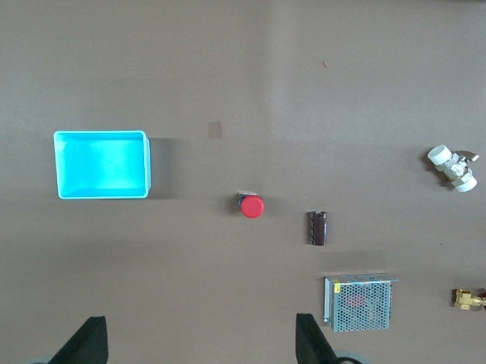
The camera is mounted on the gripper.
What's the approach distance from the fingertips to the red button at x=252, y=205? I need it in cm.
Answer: 37.0 cm
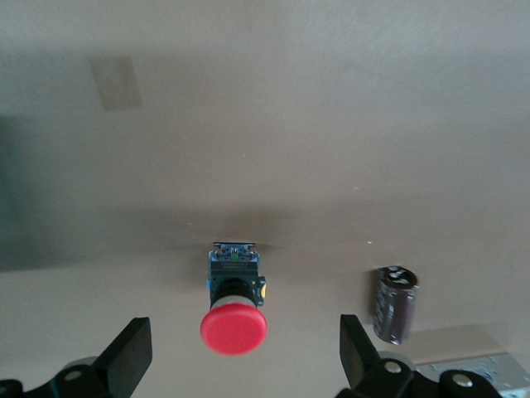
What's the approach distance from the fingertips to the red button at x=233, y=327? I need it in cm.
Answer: 2.2 cm
